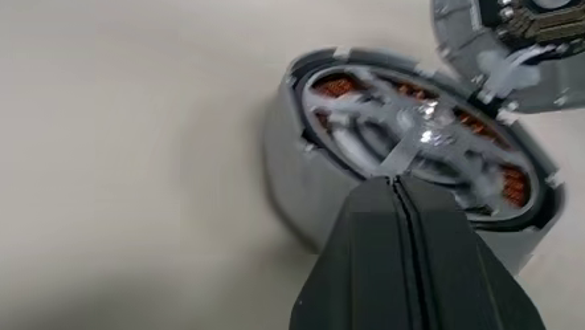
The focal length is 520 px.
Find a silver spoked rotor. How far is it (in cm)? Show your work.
Location: (385, 121)
Endpoints: (302, 96), (536, 176)
Size in pixels = √((536 - 302)² + (176 - 96)²) = 247 px
True size ≈ 7.7 cm
Distance = focal length × true size / size in pixels = 520 × 7.7 / 247 = 16.2 cm
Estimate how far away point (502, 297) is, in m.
0.065
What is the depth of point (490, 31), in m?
0.197
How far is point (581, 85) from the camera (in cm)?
17.9
